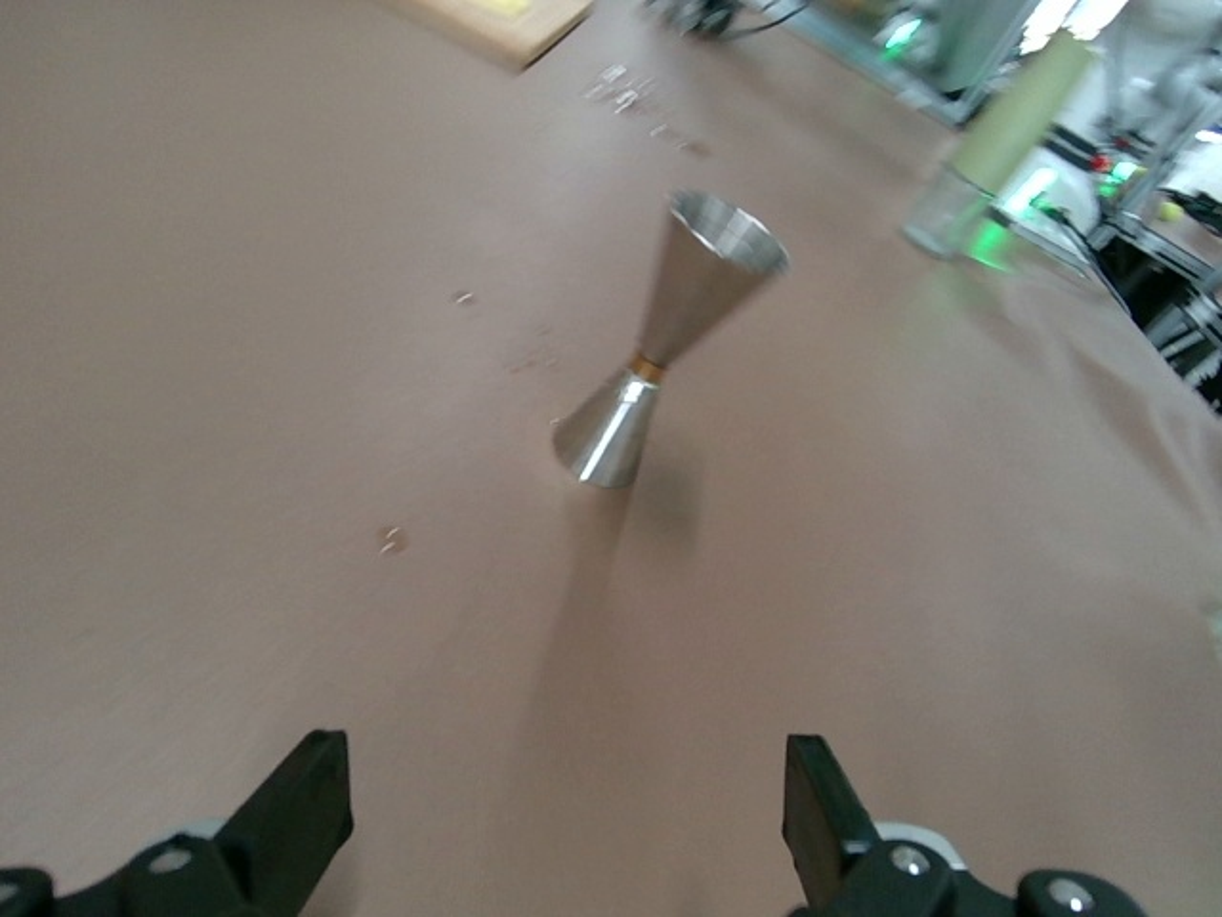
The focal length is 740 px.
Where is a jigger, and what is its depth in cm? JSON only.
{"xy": [657, 344], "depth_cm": 28.5}
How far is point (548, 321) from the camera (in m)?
0.381
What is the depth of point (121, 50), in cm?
37.9
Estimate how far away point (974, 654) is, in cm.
34.5
